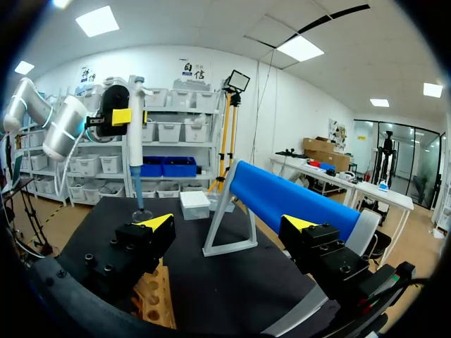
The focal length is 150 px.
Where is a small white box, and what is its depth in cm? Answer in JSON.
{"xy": [194, 204], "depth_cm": 52.6}
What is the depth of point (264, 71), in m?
2.426
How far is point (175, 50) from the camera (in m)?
1.816
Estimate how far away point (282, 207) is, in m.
0.179
